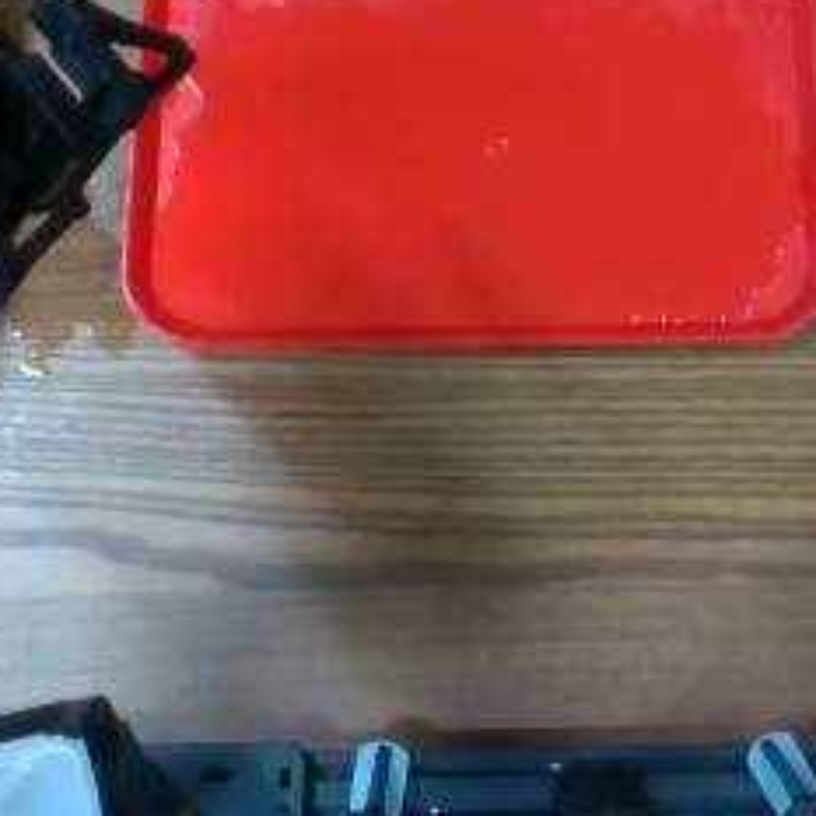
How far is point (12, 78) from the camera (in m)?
0.637
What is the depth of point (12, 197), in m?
0.645
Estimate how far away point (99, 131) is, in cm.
64.6
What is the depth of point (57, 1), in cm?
65.3
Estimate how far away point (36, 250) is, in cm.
72.4
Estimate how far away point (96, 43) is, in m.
0.644
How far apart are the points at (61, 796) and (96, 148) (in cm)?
26.4
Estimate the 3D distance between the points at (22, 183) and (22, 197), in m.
0.006
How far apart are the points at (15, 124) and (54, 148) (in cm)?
2.1
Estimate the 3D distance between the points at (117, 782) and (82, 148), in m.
0.281
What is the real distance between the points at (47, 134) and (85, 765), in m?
0.269
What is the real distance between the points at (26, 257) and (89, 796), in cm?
23.4
